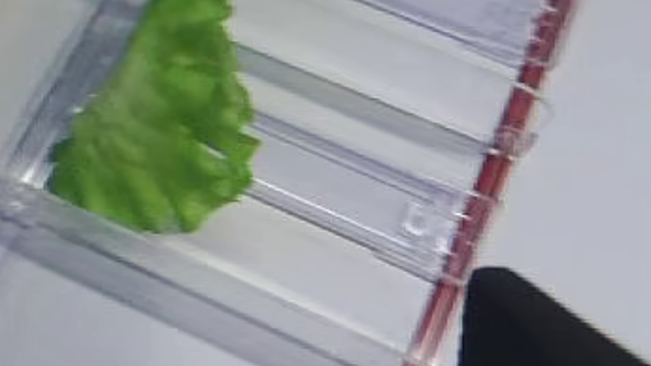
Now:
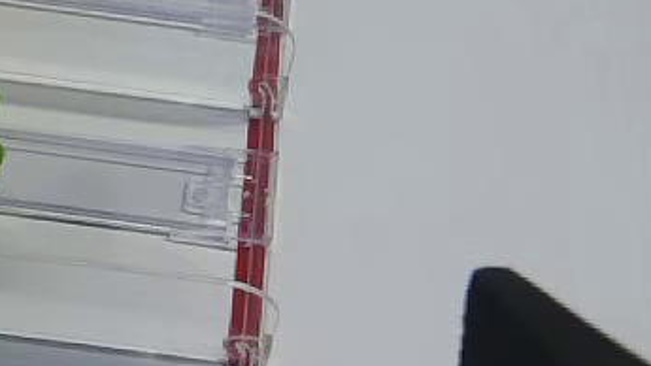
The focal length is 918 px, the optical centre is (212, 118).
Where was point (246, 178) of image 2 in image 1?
[463, 217]
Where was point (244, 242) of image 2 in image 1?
[443, 278]
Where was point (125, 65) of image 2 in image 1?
[386, 68]
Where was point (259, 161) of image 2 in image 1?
[481, 205]
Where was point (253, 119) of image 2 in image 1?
[490, 156]
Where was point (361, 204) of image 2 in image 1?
[568, 277]
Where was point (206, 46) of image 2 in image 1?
[469, 66]
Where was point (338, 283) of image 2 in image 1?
hidden
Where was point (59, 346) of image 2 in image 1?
[260, 325]
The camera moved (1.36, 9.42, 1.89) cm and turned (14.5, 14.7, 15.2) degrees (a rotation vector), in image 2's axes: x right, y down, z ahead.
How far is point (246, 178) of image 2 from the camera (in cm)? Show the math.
In image 1: (463, 217)
Lens distortion: small
Corrected for the turn = (463, 217) rotated by (-14.5, -14.7, -15.2) degrees = (278, 412)
Disparity in y = 412 - 178 = 234 px
Pixels from centre = 412 - 118 = 294 px
Depth = (focal length * move down - pixels from centre * move ahead) / disparity = (918 * 9.42 - 294 * 1.89) / 234 = (8647.56 - 555.66) / 234 = 8091.9 / 234 = 34.6 cm
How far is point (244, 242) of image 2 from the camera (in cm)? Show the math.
In image 1: (443, 278)
Lens distortion: small
Corrected for the turn = (443, 278) rotated by (-14.5, -14.7, -15.2) degrees = (278, 482)
Disparity in y = 482 - 242 = 240 px
Pixels from centre = 482 - 118 = 364 px
Depth = (focal length * move down - pixels from centre * move ahead) / disparity = (918 * 9.42 - 364 * 1.89) / 240 = (8647.56 - 687.96) / 240 = 7959.6 / 240 = 33.2 cm
